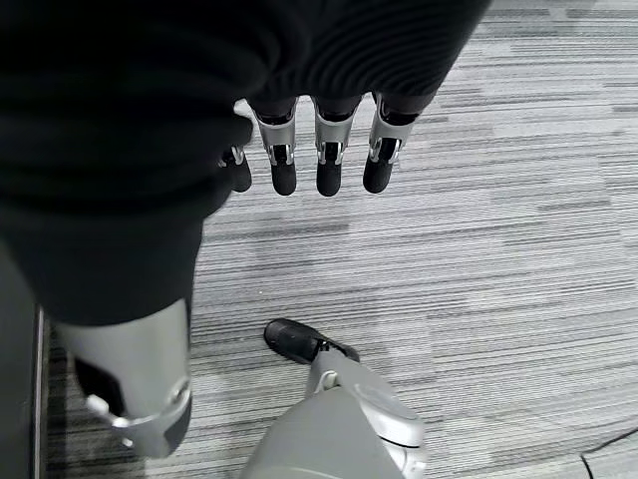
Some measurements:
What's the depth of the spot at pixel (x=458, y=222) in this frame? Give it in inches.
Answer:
24.9 in from the camera.
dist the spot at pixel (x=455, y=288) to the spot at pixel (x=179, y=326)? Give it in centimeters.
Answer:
Best guess: 62.3 cm.
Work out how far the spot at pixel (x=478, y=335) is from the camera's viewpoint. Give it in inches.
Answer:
I'd estimate 23.2 in.
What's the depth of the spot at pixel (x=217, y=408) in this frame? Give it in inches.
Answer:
The camera is 21.9 in from the spot at pixel (x=217, y=408).
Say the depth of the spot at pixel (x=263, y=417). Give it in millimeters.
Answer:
It's about 556 mm away.
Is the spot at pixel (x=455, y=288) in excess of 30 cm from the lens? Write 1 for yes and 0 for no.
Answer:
1
